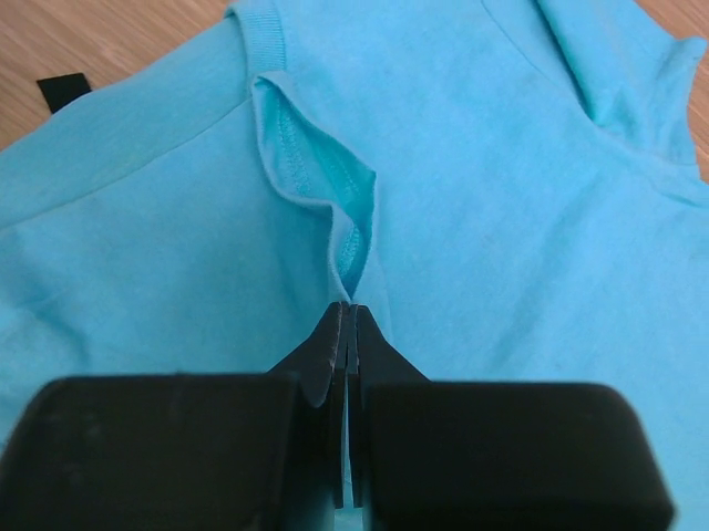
Of the point at (542, 127) and the point at (247, 117), which one is farther from the camera?
the point at (542, 127)

Less than 0.091 meters from the camera: is that where the point at (283, 19) is? True or false?
false

how far is it the point at (542, 127) to the point at (247, 117)
Report lengths in metres. A rough figure will do.
0.14 meters

Report the depth value at the point at (329, 93). Report lengths in metres. A rough figure will do.
0.18 meters

What's the range from the camera to the point at (139, 64)? Report lengths in metres. A rough figure will do.
0.17 meters

How far does the point at (470, 170) lie from the point of view of this shot? Report lengths in metres. A rough figure will do.
0.20 meters

Estimate the distance from the camera to the point at (608, 93). Report lengths in metres. A rough figure will do.
0.22 meters

Kindly provide the distance between the point at (283, 19) and the point at (329, 93). Report lengths in metres. A rough figure will do.
0.03 meters

